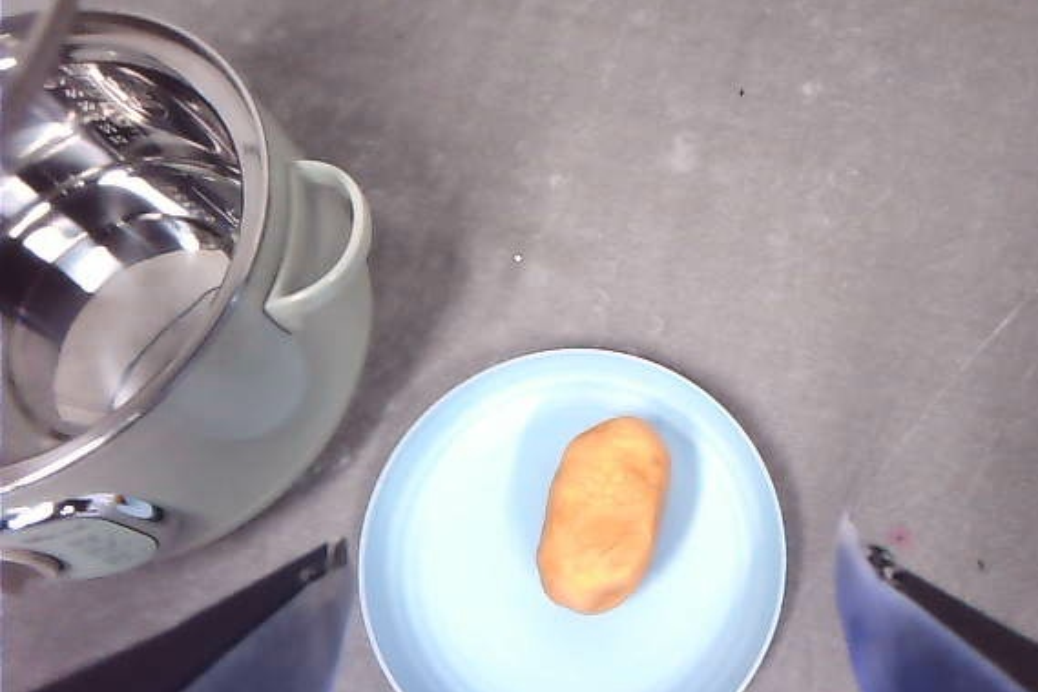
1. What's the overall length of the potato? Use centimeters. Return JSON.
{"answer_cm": 8.8}
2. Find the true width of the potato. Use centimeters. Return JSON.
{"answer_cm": 5.0}
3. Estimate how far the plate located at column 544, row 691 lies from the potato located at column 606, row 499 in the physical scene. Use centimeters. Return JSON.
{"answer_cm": 10.0}
